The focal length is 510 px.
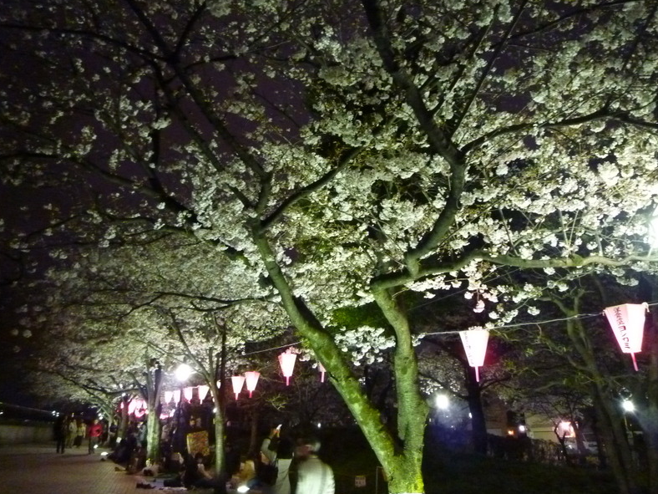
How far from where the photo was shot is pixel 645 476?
16.0 m

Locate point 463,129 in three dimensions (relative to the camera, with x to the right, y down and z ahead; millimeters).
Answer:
(2368, -2068, 8923)

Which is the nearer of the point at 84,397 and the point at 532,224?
the point at 532,224

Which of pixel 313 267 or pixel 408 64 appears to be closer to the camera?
pixel 408 64

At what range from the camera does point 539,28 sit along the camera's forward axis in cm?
697

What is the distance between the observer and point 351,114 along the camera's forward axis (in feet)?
26.2

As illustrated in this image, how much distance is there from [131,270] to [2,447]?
2074cm

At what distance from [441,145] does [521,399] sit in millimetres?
23335

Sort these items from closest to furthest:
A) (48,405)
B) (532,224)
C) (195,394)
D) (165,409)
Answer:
(532,224) → (195,394) → (165,409) → (48,405)

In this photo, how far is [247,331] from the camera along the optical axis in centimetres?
1649

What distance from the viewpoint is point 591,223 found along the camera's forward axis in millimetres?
9260

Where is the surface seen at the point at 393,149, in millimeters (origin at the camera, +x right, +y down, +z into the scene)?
(1075, -1623, 8445)

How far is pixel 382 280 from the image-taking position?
7735 millimetres

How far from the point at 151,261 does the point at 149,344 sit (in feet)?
14.9

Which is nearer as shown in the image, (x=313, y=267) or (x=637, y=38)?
(x=637, y=38)

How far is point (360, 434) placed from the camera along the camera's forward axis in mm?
26107

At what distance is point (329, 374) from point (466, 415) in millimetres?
37845

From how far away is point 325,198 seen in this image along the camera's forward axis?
9739 mm

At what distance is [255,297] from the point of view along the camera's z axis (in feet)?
30.4

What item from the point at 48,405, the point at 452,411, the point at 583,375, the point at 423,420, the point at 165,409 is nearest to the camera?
the point at 423,420

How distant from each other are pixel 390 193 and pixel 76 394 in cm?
4401

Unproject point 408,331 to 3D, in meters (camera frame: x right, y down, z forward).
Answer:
(1.30, 1.37, 8.28)

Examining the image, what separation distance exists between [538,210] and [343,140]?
3.97 meters
